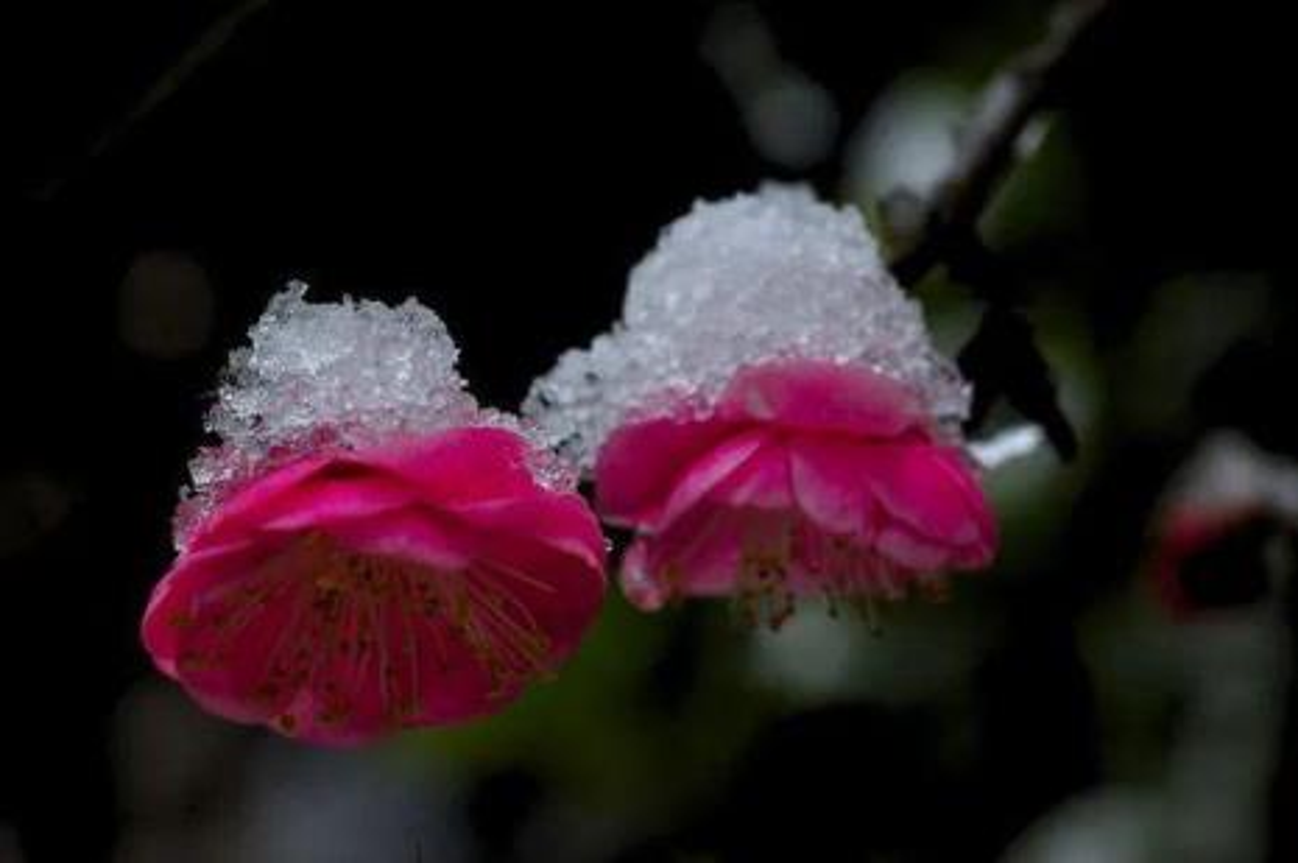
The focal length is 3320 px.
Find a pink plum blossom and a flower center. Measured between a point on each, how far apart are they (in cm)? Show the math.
Pink plum blossom: at (378, 590), depth ≈ 18.6 cm
Flower center: at (372, 632), depth ≈ 18.5 cm
Offset across the image ≈ 0.2 cm
Depth offset = 18.6 − 18.5 = 0.1 cm
Total distance = √(offset across the image² + depth offset²) = √(0.2² + 0.1²) = 0.2 cm
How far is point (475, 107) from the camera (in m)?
0.212
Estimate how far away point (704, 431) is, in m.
0.179
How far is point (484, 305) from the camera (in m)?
0.207
